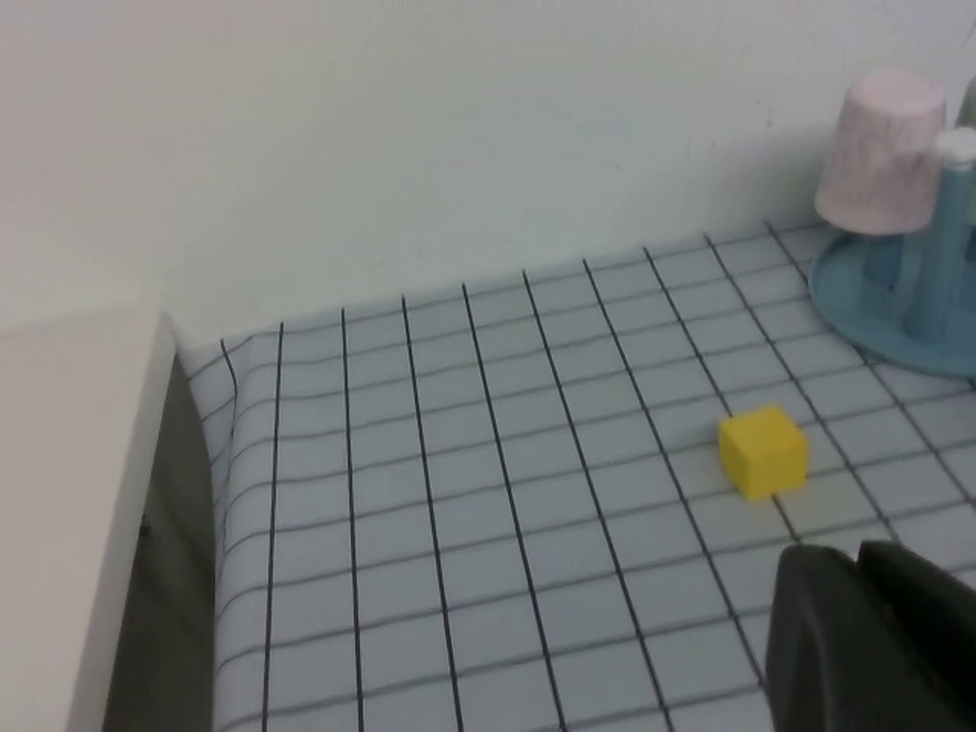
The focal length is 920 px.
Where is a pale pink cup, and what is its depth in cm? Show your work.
Location: (879, 182)
Edges: (866, 234), (909, 73)
Apparent size = sqrt((909 - 866)^2 + (234 - 73)^2) = 167 px
Real size ≈ 10.2 cm
Distance from the camera = focal length * real size / apparent size = 920 * 10.2 / 167 = 56.2 cm
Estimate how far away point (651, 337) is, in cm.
66.1
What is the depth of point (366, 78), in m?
0.630
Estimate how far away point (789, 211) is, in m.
0.752
